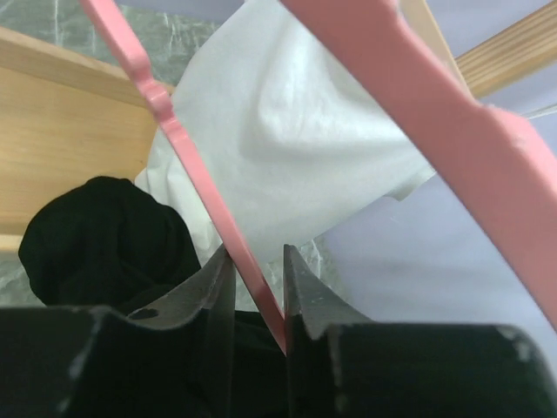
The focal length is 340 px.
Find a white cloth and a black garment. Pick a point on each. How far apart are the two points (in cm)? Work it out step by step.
White cloth: pixel (298, 148), depth ≈ 32.3 cm
Black garment: pixel (103, 244), depth ≈ 33.1 cm
Offset in the image plane ≈ 21.2 cm
Depth offset = 33.1 - 32.3 = 0.8 cm
Distance = √(offset in the image plane² + depth offset²) = √(21.2² + 0.8²) = 21.2 cm
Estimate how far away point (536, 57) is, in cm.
28.8
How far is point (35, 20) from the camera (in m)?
0.428
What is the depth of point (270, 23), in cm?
29.8
